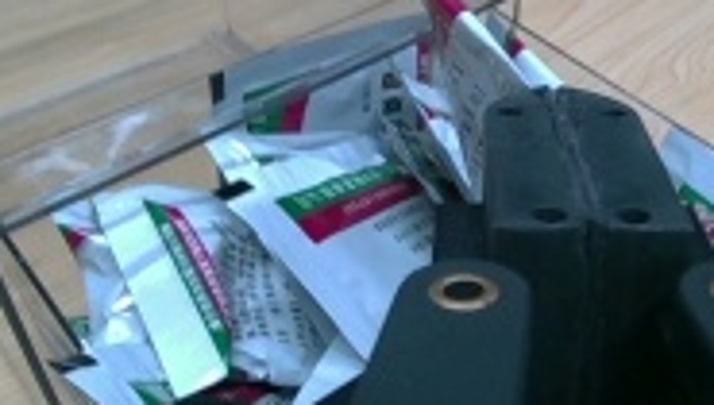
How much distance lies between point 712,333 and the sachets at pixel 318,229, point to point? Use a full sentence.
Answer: distance from point 712,333 to the sachets at pixel 318,229 is roughly 129 mm
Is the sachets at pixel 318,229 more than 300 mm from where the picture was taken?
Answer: Nope.
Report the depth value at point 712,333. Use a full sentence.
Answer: From the viewpoint of this photo, point 712,333 is 65 mm away.
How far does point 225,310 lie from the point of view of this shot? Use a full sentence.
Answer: Point 225,310 has a depth from the camera of 184 mm.
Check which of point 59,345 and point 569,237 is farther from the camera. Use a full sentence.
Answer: As for point 59,345 and point 569,237, the farther away is point 59,345.
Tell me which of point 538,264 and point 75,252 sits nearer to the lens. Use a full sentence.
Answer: In this photo, of point 538,264 and point 75,252, the one closer to the camera is point 538,264.
